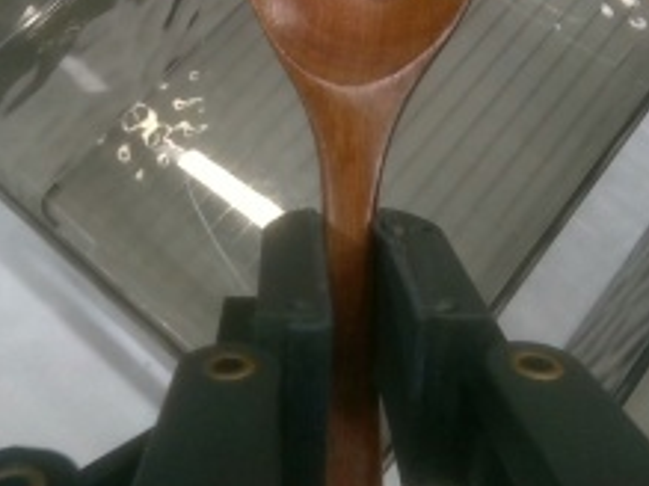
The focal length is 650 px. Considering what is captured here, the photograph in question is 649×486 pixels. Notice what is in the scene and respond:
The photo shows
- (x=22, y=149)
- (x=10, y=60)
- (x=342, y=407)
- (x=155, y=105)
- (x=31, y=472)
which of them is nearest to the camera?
(x=31, y=472)

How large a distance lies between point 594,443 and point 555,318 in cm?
19.5

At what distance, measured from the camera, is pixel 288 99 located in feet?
0.851

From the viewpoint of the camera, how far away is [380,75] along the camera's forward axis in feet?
0.271

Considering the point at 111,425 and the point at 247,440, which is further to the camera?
the point at 111,425

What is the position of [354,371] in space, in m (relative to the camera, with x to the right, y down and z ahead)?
(0.004, 0.018, 0.090)

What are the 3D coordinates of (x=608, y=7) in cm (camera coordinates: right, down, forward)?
(12.2, -10.1, 27.8)

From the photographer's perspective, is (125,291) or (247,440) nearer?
(247,440)

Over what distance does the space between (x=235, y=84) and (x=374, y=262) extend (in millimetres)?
186

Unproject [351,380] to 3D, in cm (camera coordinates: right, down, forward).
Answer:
(0.3, 1.9, 8.9)

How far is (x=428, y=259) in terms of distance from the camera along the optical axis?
0.085 metres

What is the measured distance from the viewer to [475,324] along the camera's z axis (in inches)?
2.85

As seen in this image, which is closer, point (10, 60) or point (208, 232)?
point (10, 60)

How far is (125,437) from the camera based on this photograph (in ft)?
0.734

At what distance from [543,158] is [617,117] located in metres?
0.037

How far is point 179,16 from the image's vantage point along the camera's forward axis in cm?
24.5

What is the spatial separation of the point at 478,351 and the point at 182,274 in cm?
18.0

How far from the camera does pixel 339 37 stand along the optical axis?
8.2 centimetres

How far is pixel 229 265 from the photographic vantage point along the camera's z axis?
9.45 inches

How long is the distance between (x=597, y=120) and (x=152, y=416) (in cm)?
20.6

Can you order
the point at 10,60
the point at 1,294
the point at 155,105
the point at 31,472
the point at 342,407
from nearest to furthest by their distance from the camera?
the point at 31,472 < the point at 342,407 < the point at 10,60 < the point at 1,294 < the point at 155,105

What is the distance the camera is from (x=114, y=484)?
0.061 meters

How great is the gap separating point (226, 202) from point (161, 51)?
6.6 cm
